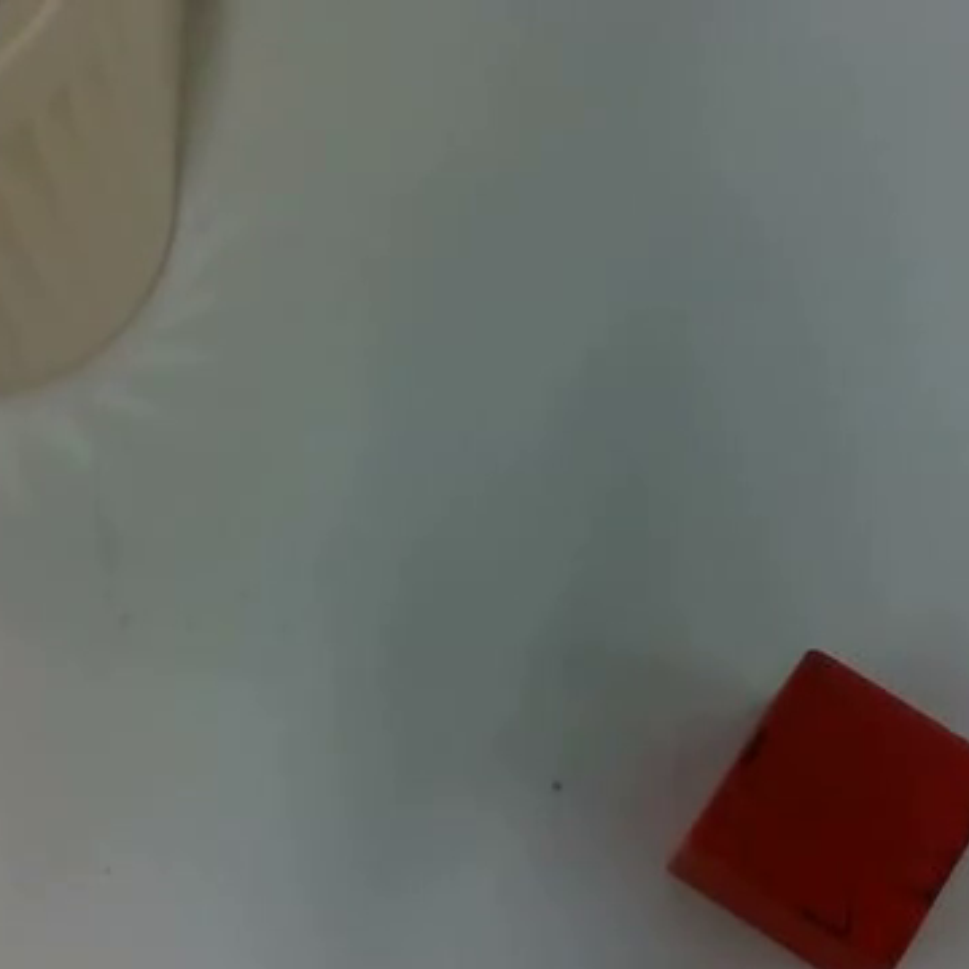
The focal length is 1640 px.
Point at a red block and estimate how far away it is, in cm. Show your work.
Pixel: (833, 835)
Edges: (770, 935), (915, 708)
Size in the image = √((915 − 770)² + (935 − 708)²) = 269 px
Real size ≈ 6.0 cm
Depth = focal length × real size / size in the image = 1640 × 6.0 / 269 = 36.6 cm
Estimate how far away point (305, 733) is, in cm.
40.1
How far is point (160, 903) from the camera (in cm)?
39.3
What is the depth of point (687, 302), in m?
0.424
